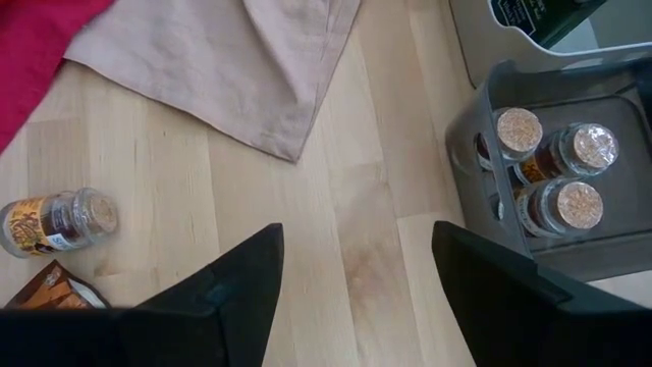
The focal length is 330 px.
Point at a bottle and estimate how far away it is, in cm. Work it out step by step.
Location: (64, 220)
Edges: (52, 195), (62, 250)
Size in the image = sqrt((62 - 52)**2 + (250 - 195)**2) = 56 px
Actual size ~ 3.8 cm
Distance = focal length * actual size / size in the image = 330 * 3.8 / 56 = 22.4 cm
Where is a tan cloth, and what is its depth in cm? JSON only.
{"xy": [231, 59], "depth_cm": 28.1}
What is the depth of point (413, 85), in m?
0.288
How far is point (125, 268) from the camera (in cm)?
25.0
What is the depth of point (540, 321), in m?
0.060
